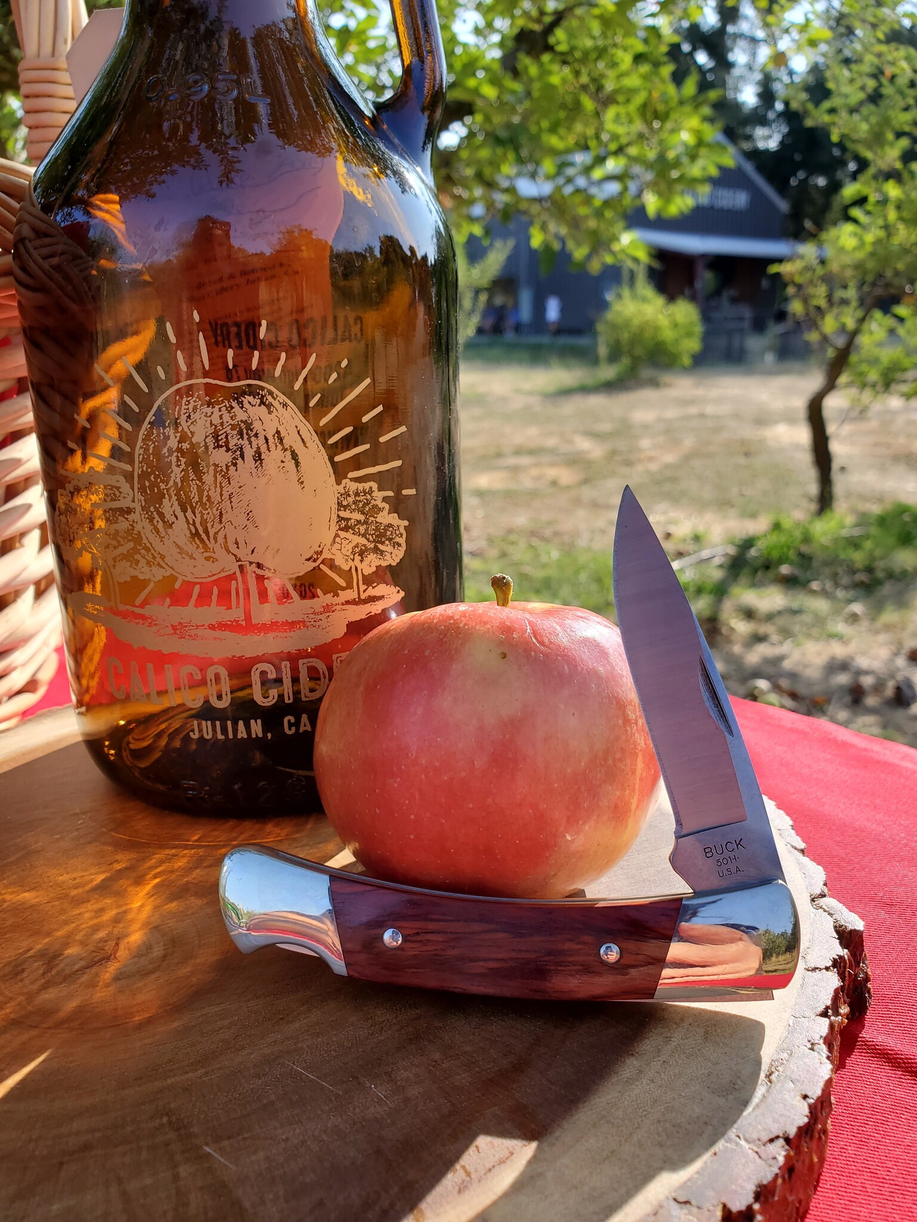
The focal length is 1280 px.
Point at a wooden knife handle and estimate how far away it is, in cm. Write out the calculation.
Pixel: (501, 944)
Endpoints: (338, 929), (665, 953)
Size in the image = √((665 − 338)² + (953 − 929)²) = 328 px
Physical size ≈ 5.3 cm
Distance = focal length × physical size / size in the image = 1280 × 5.3 / 328 = 20.7 cm
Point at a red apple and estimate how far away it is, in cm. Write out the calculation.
Pixel: (487, 750)
Endpoints: (316, 746), (653, 755)
Size in the image = √((653 − 316)² + (755 − 746)²) = 337 px
Physical size ≈ 6.0 cm
Distance = focal length × physical size / size in the image = 1280 × 6.0 / 337 = 22.8 cm
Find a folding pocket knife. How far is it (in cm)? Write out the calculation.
Pixel: (577, 932)
Endpoints: (240, 947), (753, 776)
Size in the image = √((753 − 240)² + (947 − 776)²) = 541 px
Physical size ≈ 8.8 cm
Distance = focal length × physical size / size in the image = 1280 × 8.8 / 541 = 20.8 cm
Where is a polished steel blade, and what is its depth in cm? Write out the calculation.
Pixel: (688, 719)
Endpoints: (625, 488), (739, 883)
Size in the image = √((739 − 625)² + (883 − 488)²) = 411 px
Physical size ≈ 7.0 cm
Distance = focal length × physical size / size in the image = 1280 × 7.0 / 411 = 21.8 cm
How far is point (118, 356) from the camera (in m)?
0.24
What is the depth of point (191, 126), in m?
0.24
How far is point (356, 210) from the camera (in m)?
0.25
